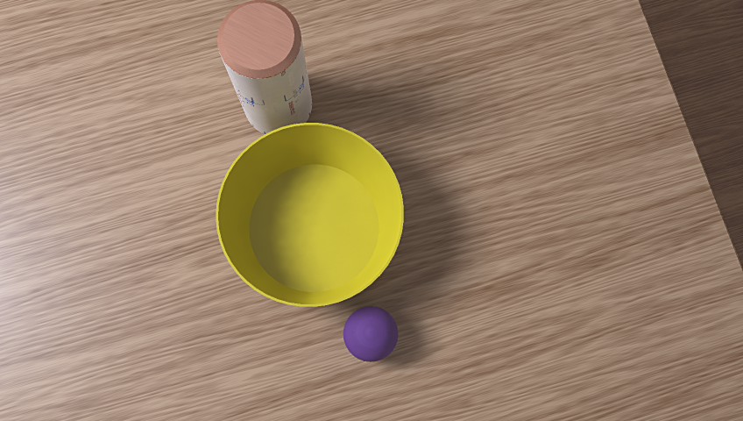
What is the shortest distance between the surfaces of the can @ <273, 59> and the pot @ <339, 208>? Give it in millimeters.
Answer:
10 mm
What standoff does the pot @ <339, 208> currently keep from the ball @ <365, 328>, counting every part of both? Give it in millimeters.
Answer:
14 mm
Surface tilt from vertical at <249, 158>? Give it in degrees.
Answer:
11 deg
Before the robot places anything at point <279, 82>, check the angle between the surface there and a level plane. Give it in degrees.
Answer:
90 deg
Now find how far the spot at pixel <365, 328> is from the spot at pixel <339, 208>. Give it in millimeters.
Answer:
102 mm
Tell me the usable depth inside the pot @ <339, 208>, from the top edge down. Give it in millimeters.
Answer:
55 mm
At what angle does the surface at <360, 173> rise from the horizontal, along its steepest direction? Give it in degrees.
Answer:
72 deg
